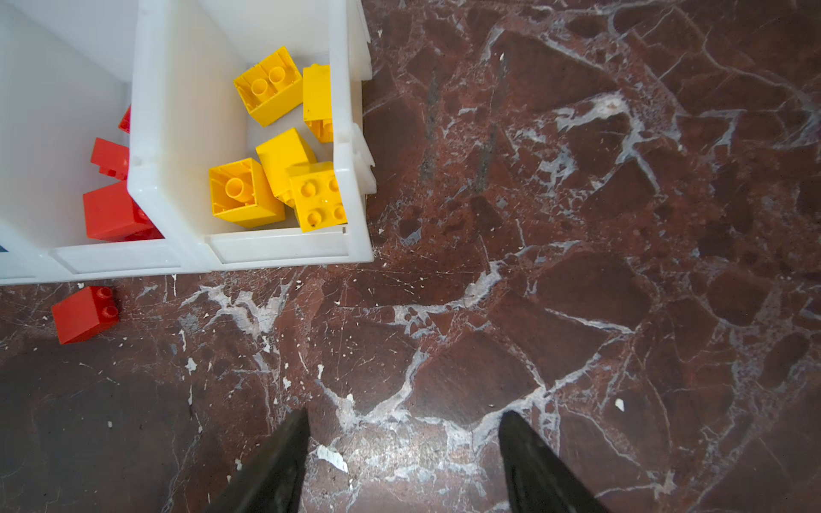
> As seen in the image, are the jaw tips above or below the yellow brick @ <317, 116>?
below
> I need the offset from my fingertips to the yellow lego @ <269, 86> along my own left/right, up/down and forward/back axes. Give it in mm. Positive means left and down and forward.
(100, -97, 200)
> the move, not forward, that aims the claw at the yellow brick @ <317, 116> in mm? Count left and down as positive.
(55, -79)
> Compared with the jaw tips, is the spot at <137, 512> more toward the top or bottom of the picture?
bottom
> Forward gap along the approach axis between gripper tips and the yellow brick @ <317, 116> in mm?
162
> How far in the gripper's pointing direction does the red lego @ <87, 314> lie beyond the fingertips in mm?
129
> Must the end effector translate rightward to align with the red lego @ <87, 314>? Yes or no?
no
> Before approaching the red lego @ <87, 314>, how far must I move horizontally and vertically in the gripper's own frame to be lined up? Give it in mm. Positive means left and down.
(249, 55)
